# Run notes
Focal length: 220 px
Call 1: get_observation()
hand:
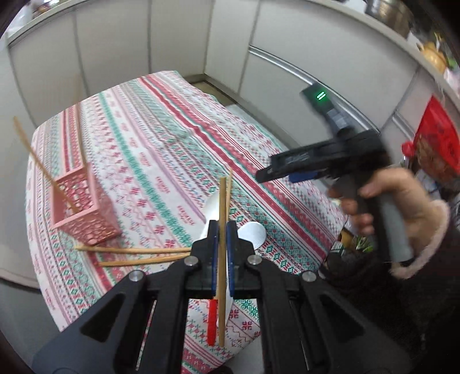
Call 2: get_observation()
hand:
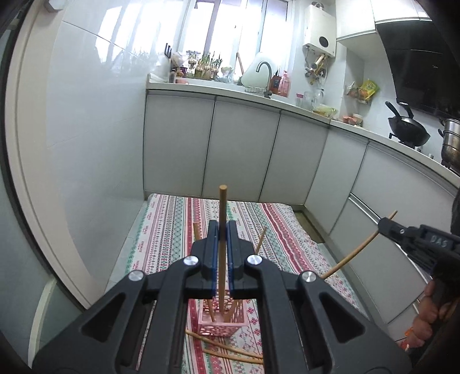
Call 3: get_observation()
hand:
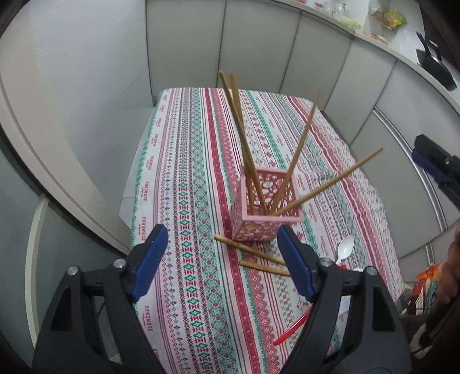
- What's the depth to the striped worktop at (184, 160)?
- approx. 14.1in
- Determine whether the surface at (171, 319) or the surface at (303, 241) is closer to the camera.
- the surface at (171, 319)
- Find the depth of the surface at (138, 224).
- approx. 10.3in
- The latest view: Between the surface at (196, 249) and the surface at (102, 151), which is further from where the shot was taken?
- the surface at (102, 151)
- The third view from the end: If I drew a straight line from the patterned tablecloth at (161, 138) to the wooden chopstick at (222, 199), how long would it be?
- approx. 11.8in
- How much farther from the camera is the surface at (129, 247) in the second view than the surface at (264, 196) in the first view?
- 17.4in
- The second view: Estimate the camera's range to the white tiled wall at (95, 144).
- approx. 18.0in
